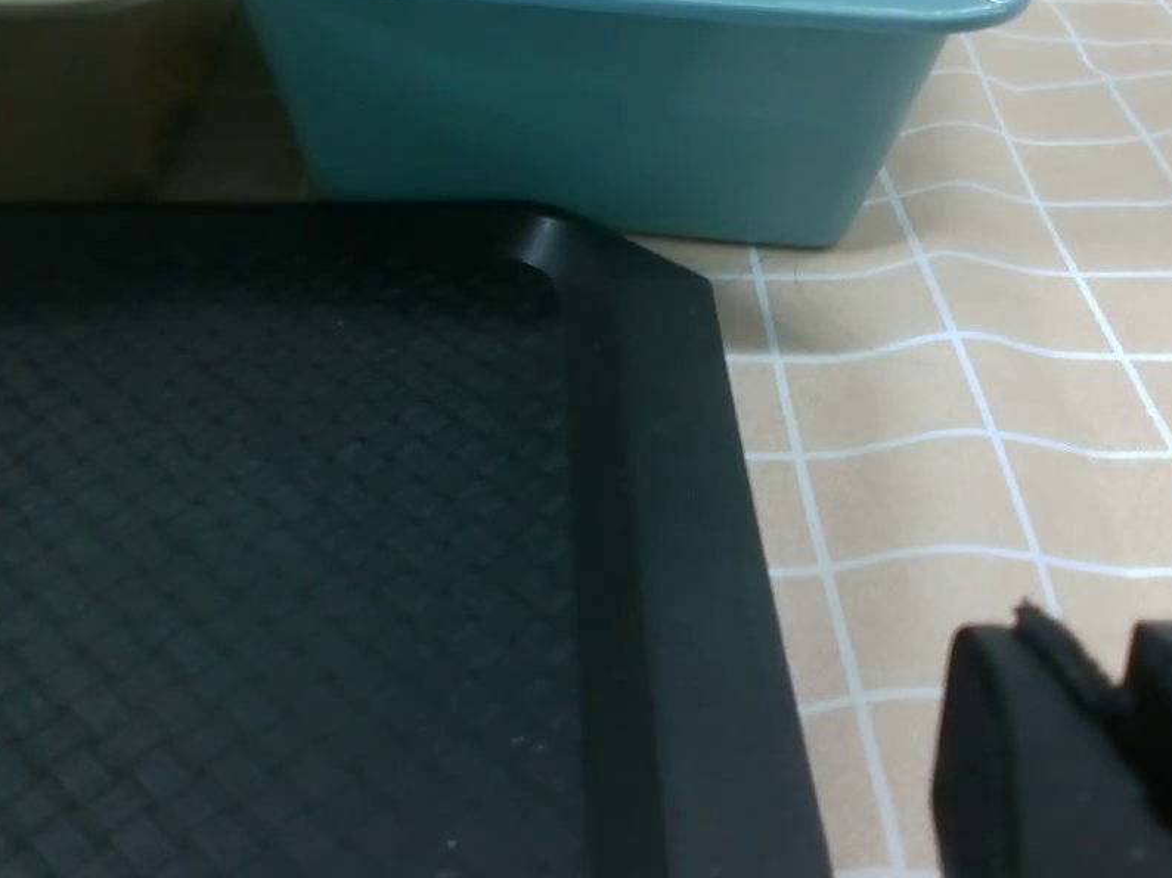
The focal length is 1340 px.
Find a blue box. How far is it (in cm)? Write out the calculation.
Pixel: (657, 78)
Edge pixels: (257, 30), (955, 30)
Span in the image = 955 - 257 = 698 px
Actual span: about 18.8 cm
Distance from the camera = focal length * actual span / span in the image = 1340 * 18.8 / 698 = 36.1 cm
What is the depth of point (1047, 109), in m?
0.500
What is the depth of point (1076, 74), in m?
0.522
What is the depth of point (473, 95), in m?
0.381
